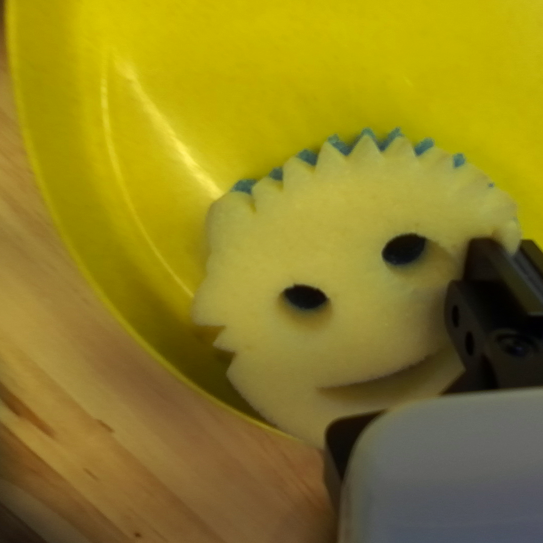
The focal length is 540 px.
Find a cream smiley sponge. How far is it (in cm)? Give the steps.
Position in the image: (341, 234)
Endpoints: (217, 346), (514, 202)
Size in pixels = √((514 − 217)² + (346 − 202)²) = 330 px
Actual size ≈ 9.8 cm
Depth = focal length × actual size / size in pixels = 540 × 9.8 / 330 = 16.0 cm
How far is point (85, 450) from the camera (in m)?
0.239
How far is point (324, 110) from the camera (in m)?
0.181
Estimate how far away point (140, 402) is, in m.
0.229
